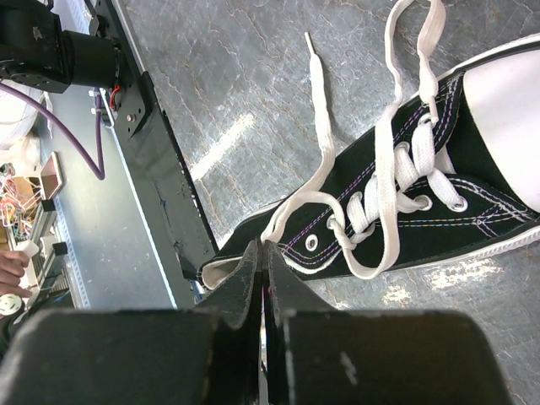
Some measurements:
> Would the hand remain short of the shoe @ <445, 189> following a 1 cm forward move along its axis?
yes
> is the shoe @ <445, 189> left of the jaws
no
